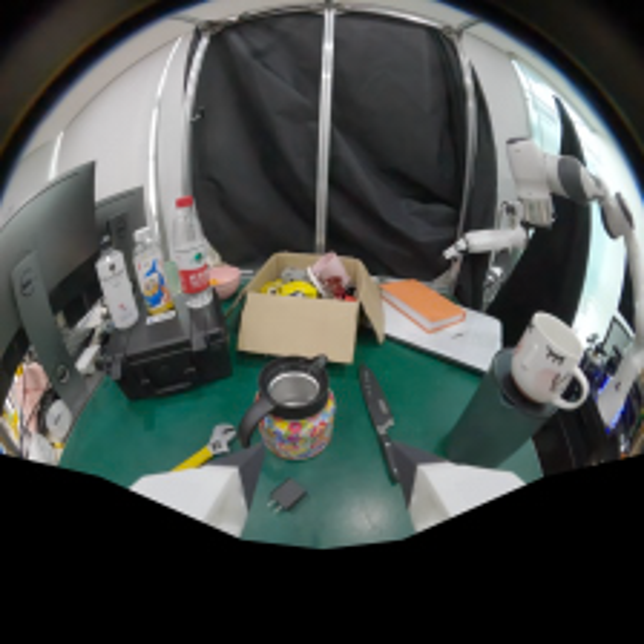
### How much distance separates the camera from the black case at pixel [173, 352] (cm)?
38 cm

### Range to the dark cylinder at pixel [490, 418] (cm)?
25 cm

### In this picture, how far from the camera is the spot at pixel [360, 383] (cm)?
48 cm

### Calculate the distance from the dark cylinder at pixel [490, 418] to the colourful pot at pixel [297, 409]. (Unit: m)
0.25 m

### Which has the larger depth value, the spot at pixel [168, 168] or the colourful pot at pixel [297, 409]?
the spot at pixel [168, 168]

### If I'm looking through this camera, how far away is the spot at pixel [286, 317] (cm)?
51 cm

